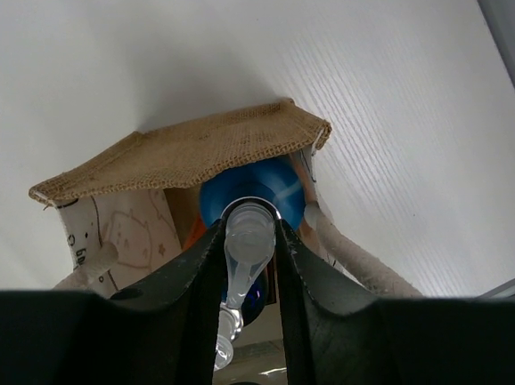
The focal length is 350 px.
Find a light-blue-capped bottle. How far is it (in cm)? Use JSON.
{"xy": [274, 187], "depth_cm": 17.0}
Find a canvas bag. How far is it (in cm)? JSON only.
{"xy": [188, 154], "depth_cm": 19.3}
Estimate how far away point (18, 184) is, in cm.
31.5
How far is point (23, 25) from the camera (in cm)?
27.7
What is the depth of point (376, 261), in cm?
12.4
